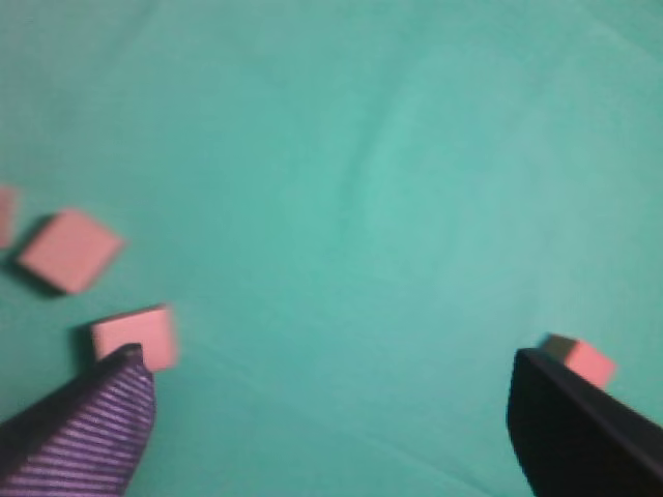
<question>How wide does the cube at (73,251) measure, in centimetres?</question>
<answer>3.2 cm.</answer>
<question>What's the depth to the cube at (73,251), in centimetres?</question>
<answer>24.0 cm.</answer>
